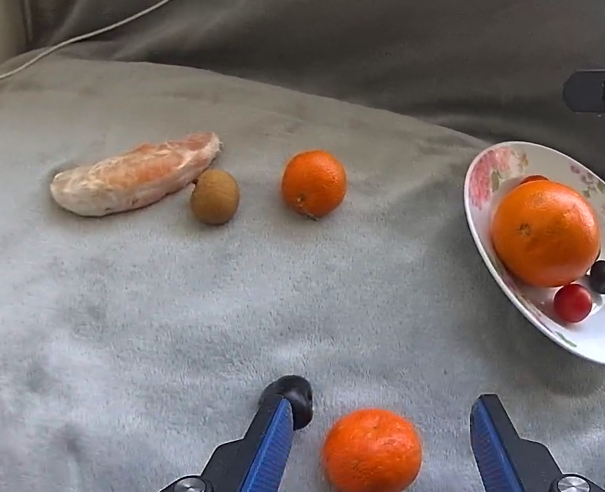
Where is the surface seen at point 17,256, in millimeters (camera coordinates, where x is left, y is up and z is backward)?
(161, -1, -204)

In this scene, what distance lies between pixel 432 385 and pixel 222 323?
10.9 cm

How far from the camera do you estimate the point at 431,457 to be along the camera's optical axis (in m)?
0.179

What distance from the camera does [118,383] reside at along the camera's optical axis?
178 millimetres

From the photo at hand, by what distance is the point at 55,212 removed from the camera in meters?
0.224

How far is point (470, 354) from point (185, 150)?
197mm

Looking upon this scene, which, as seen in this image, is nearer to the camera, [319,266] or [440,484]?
[440,484]

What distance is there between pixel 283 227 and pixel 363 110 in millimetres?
131

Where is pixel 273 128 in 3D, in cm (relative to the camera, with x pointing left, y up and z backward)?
(2.1, 7.9, -28.5)

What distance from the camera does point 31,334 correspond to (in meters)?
0.181

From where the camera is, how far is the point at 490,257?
0.728 feet

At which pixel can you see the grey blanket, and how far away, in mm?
[75, 354], 181 mm

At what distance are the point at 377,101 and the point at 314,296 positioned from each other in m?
0.206

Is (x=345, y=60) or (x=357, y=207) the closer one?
(x=357, y=207)

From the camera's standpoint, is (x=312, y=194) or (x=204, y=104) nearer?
(x=312, y=194)

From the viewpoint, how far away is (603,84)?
0.129m

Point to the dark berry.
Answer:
[297,390]

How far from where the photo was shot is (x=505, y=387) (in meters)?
0.205

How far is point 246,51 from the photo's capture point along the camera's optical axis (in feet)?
1.063
